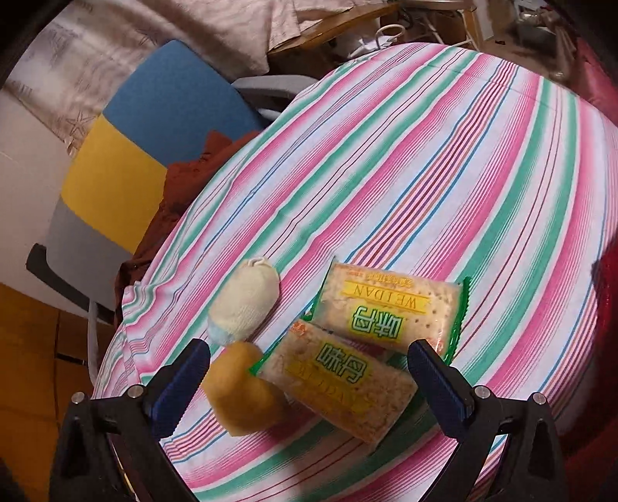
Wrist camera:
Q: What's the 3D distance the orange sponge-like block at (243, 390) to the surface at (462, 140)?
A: Approximately 297 mm.
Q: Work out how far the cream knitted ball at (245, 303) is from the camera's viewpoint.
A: The camera is 182 mm from the cream knitted ball at (245, 303).
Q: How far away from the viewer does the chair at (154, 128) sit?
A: I'd estimate 585 mm.
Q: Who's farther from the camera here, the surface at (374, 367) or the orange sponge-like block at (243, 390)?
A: The orange sponge-like block at (243, 390) is further.
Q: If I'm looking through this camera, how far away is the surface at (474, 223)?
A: Its depth is about 147 mm.
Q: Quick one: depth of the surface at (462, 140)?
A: About 169 mm.
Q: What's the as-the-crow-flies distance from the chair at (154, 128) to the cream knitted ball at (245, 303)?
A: approx 814 mm
